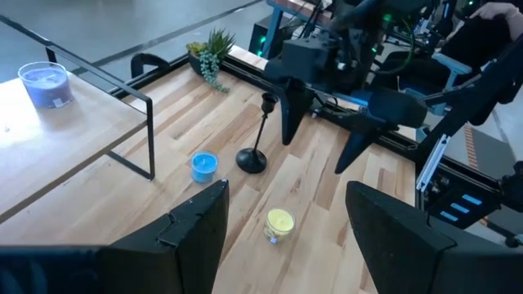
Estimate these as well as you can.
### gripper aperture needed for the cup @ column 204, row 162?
1.9 in

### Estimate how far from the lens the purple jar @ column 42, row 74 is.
14.1 in

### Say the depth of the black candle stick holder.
22.7 in

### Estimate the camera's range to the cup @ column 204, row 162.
20.3 in

